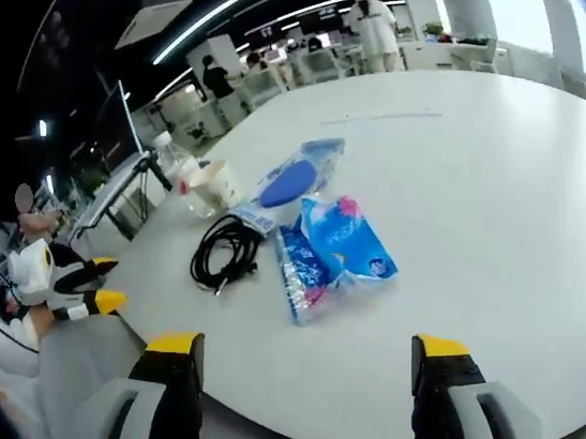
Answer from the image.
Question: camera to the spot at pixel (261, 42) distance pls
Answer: 107.7 inches

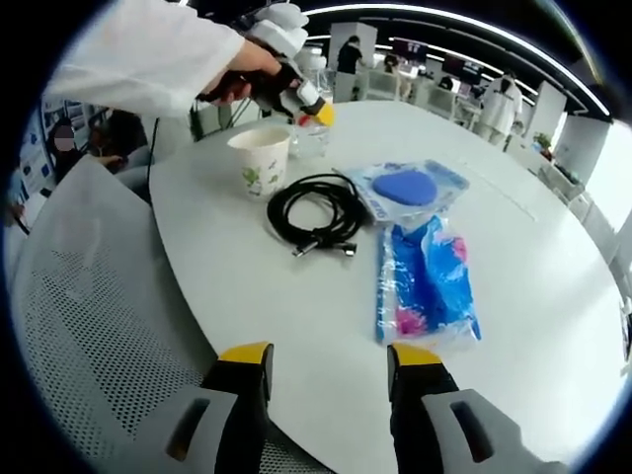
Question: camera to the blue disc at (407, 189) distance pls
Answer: 11.0 inches

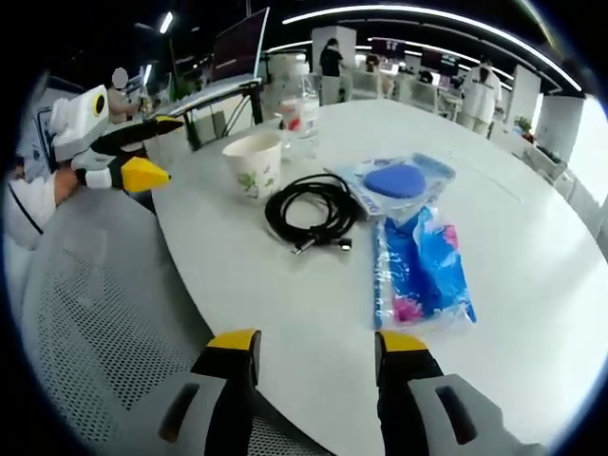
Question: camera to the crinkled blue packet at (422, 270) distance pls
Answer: 6.6 inches

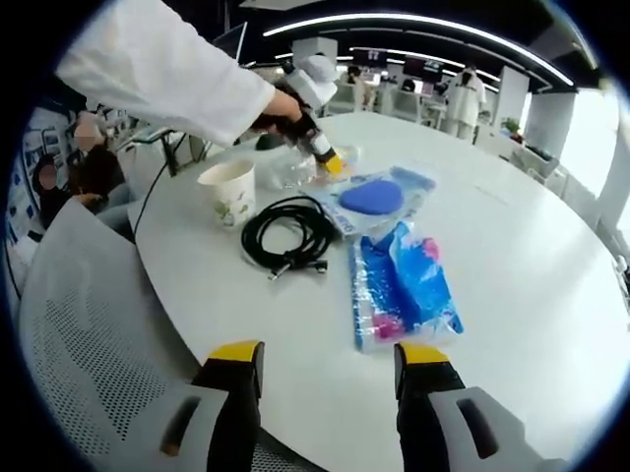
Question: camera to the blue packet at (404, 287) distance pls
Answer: 7.1 inches

